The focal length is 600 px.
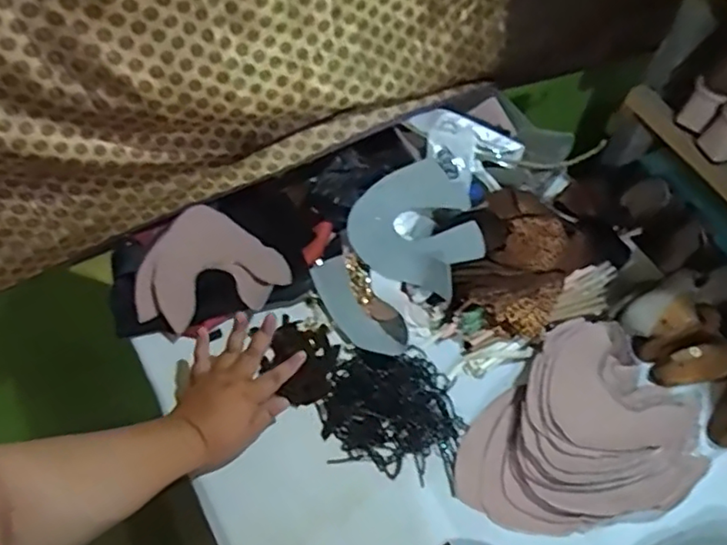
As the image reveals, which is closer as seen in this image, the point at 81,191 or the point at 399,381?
the point at 399,381

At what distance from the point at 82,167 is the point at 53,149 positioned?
70mm

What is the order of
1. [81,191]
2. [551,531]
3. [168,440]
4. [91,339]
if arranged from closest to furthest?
1. [168,440]
2. [551,531]
3. [81,191]
4. [91,339]

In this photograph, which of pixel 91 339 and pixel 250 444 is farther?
pixel 91 339

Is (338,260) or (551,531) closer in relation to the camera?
(551,531)

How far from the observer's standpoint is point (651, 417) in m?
0.688

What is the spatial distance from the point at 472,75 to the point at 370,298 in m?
0.402

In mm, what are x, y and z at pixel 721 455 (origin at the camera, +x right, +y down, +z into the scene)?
(437, 223, 708)

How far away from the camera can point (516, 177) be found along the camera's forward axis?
2.815ft

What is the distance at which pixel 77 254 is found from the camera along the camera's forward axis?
0.802 metres

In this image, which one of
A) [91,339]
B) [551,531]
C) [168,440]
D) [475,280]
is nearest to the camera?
[168,440]

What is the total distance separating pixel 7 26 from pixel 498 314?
0.616 meters

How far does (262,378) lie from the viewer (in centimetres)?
66.4

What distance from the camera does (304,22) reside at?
77.5 centimetres

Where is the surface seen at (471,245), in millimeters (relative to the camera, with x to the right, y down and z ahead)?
(141, -34, 783)

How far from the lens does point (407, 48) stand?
866 millimetres

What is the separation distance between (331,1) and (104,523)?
637 millimetres

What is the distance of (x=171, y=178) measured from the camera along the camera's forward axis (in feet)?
2.909

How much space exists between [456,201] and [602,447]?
386mm

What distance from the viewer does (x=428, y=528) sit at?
64.3 cm

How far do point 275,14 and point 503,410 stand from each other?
0.550 meters

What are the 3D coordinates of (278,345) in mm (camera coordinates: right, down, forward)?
(-105, 92, 741)

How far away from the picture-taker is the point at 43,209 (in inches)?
32.45
